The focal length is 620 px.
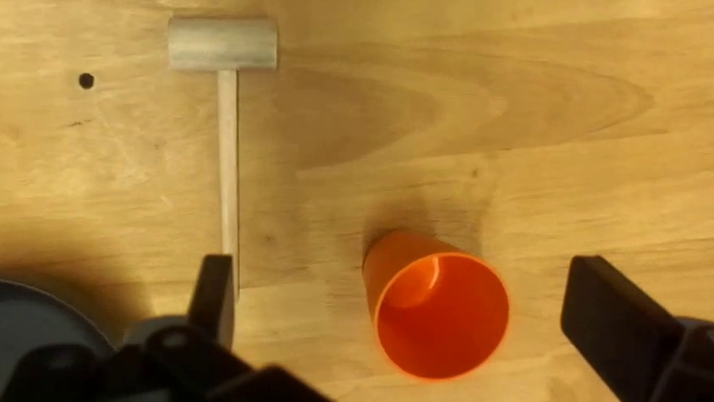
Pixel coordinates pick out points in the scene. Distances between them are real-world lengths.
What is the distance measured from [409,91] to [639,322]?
0.908ft

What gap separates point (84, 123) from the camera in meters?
0.360

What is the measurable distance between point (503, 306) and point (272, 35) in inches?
7.70

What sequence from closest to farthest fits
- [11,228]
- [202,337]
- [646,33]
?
[202,337] < [11,228] < [646,33]

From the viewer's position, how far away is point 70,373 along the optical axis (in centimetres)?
9.7

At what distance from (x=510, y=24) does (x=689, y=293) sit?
0.761 feet

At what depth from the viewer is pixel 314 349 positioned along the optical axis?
422 millimetres

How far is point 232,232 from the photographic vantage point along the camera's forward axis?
15.00 inches

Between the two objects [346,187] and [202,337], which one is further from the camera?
[346,187]

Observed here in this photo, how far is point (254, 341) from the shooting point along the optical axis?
1.353 ft

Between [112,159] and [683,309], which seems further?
[683,309]

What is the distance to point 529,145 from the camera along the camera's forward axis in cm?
41.7

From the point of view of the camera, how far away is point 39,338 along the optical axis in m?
0.379

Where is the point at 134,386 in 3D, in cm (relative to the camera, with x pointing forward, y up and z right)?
(10.6, -3.3, -3.9)

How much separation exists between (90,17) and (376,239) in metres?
0.222

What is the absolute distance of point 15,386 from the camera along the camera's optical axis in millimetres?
94

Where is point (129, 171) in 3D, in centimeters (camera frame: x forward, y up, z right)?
(37.1, 1.8, -14.0)

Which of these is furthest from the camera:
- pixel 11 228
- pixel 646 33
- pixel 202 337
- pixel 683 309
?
pixel 683 309

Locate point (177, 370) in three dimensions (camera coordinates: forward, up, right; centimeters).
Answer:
(10.2, -2.9, -3.1)

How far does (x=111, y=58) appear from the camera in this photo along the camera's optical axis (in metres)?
0.355

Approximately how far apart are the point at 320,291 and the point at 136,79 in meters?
0.179

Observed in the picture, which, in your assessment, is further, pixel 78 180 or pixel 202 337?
pixel 78 180

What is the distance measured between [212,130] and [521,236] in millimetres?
216
